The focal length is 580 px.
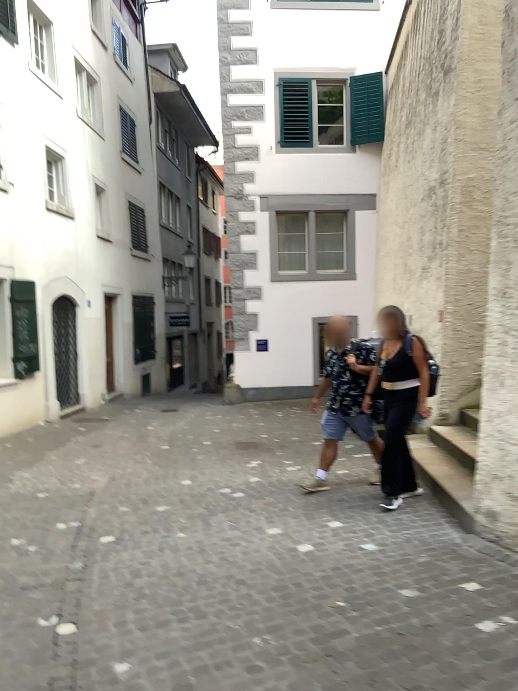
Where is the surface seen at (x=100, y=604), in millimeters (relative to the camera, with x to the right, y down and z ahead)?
(-969, 1635, 3535)

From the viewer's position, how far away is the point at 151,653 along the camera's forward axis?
2.89m

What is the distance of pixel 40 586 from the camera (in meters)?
3.92

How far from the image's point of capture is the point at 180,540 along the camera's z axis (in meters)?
4.54

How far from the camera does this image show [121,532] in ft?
16.2

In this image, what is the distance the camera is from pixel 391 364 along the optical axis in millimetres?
4738

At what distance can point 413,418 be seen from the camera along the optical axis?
468 cm

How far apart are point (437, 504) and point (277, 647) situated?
2159 millimetres

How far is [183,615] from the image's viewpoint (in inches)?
128

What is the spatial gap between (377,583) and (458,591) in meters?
0.45

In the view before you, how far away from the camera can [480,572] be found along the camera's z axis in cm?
327

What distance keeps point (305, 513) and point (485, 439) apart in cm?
164

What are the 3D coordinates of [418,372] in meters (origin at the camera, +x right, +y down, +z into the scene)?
(1.30, 0.28, 4.67)

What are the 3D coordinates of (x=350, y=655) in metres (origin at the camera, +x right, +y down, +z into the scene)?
(0.42, 1.44, 2.61)

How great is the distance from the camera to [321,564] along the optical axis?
3.66 meters
